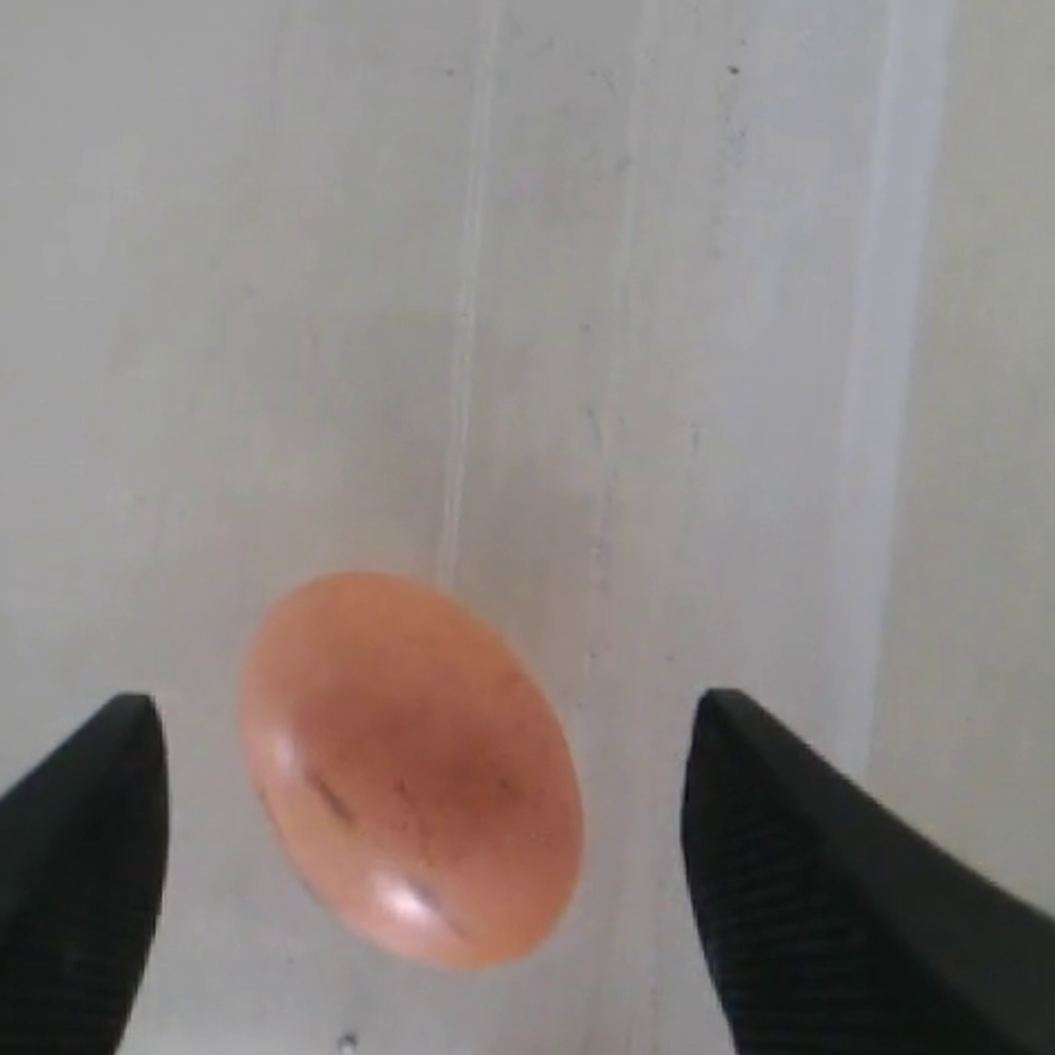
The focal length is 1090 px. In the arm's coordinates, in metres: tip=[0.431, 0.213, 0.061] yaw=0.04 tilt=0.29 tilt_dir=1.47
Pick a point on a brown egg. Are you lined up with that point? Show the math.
Brown egg: at (407, 751)
Where the gripper would land: (421, 713)
Offset right in the image ≈ -0.001 m
Offset up in the image ≈ -0.005 m
Image right, in the arm's axes = (cos(yaw), sin(yaw)) = (cos(0.04), sin(0.04)) = (0.999, 0.040)
Image up, in the arm's axes = (-sin(yaw), cos(yaw)) = (-0.040, 0.999)
Move = offset right · image right + offset up · image up = -0.001 · (0.999, 0.040) + (-0.005) · (-0.040, 0.999) = (-0.001, -0.005) m
Target = tip + move = (0.431, 0.213) + (-0.001, -0.005) = (0.430, 0.208) m
Length of the move = √((-0.001)² + (-0.005)²) = 0.005 m
Lined up (within 0.02 m)? 0.005 < 0.02, so yes
